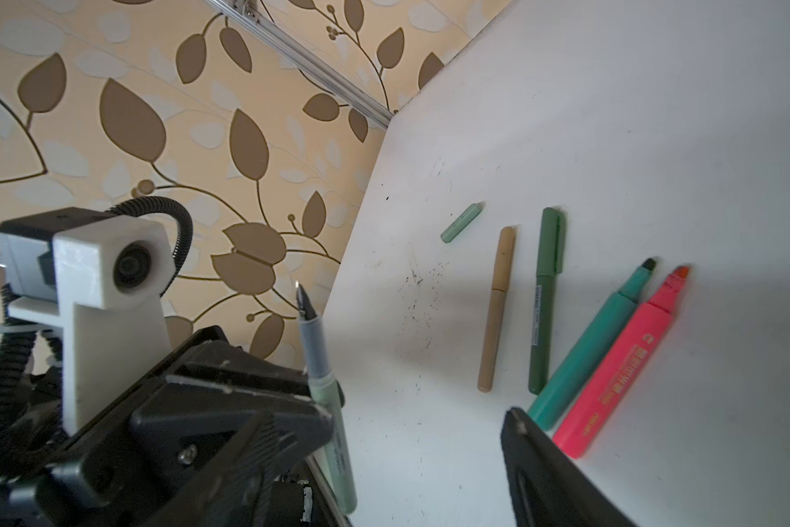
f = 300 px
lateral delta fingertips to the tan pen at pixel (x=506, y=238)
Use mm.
109 to the right

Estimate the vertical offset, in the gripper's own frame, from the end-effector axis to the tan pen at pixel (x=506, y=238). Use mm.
25 down

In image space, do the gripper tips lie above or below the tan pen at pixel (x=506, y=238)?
below

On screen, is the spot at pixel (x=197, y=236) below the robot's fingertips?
no

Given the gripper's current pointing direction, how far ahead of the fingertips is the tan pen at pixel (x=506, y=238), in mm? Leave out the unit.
195

